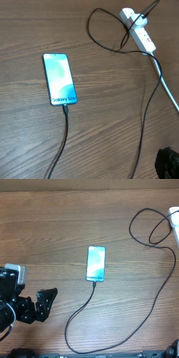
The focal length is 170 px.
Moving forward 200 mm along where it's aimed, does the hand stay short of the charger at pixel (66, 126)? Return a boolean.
true

